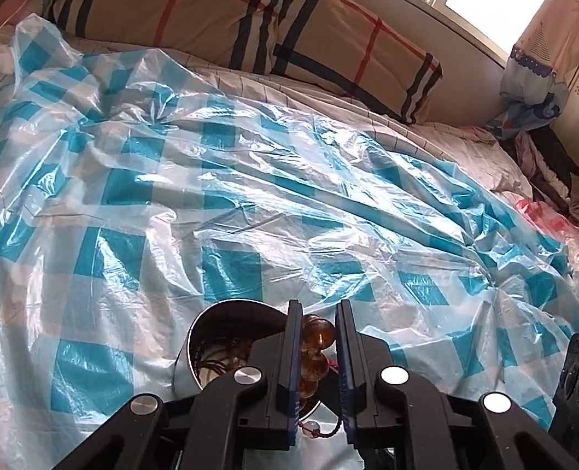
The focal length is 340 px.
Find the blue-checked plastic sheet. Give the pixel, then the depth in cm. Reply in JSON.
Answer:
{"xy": [153, 198], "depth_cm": 33.6}

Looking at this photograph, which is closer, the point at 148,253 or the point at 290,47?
the point at 148,253

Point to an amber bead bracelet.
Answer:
(314, 343)

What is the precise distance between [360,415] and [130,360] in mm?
193

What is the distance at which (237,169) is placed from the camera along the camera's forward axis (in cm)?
46.4

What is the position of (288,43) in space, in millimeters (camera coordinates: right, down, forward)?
(-9, -521, 815)

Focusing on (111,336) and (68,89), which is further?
(68,89)

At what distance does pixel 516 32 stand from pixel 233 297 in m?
1.630

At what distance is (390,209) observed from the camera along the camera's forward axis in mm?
513

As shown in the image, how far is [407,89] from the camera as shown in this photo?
96.9 cm

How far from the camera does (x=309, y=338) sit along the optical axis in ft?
0.398

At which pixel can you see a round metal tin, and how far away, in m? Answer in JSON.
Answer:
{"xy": [203, 333], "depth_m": 0.227}

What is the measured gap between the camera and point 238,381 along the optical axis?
0.258 feet

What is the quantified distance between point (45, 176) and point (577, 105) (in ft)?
6.509

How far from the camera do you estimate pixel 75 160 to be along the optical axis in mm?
352

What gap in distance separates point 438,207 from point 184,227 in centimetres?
48.4

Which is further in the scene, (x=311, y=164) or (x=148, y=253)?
(x=311, y=164)

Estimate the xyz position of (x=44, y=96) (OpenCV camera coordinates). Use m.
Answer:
(-0.389, -0.210, 0.390)

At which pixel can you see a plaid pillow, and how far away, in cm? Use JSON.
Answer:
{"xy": [235, 12], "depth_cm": 70.0}

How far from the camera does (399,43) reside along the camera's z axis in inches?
35.36

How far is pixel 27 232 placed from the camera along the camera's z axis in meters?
0.234
